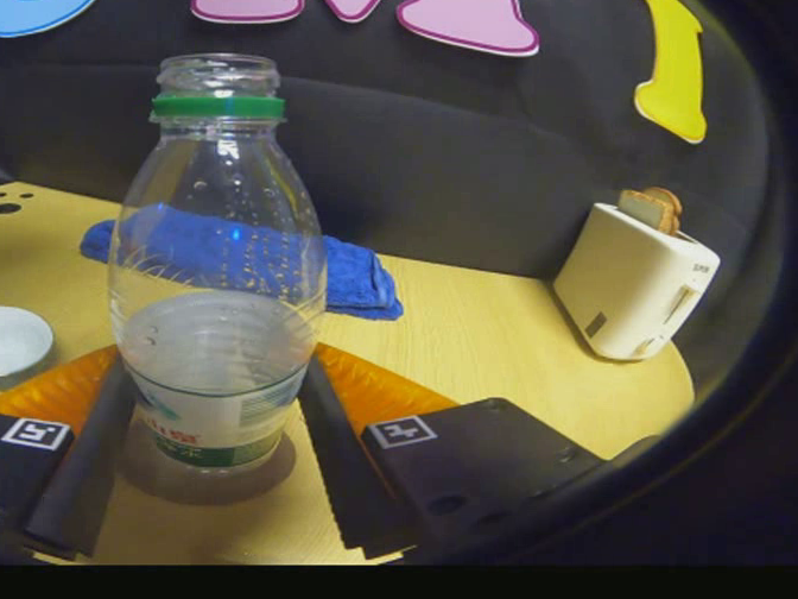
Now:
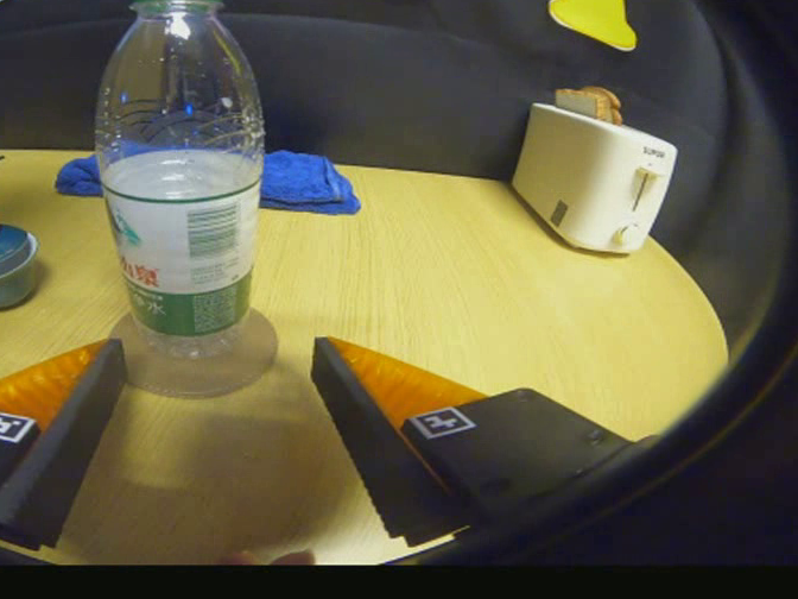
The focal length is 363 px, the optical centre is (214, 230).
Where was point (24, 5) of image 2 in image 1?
[81, 34]
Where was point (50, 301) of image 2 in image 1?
hidden
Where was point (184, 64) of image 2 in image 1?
moved
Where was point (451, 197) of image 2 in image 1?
[492, 300]
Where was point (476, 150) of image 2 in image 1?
[526, 249]
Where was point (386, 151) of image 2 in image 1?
[437, 246]
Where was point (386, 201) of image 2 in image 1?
[427, 304]
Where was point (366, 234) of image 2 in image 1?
[403, 342]
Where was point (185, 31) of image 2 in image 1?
moved
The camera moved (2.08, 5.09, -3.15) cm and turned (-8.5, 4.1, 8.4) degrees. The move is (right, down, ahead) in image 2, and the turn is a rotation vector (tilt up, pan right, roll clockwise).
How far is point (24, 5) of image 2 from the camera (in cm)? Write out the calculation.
Match in image 1: (81, 34)
Lens distortion: too large to triangulate
Estimated depth ≈ 37.5 cm
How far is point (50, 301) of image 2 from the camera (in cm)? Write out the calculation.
Match in image 1: hidden, so can't triangulate
Estimated depth ≈ 23.6 cm
